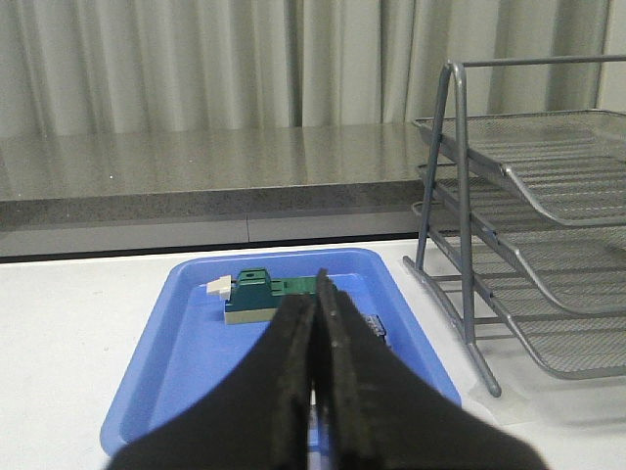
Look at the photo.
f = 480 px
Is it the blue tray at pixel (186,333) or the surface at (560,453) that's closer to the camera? surface at (560,453)
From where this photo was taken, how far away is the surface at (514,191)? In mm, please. 373
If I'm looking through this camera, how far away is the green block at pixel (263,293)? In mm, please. 515
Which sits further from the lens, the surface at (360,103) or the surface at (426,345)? surface at (360,103)
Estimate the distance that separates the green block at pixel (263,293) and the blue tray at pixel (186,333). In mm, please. 91
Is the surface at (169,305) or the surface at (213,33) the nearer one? surface at (169,305)
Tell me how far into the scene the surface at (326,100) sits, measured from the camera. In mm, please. 1212
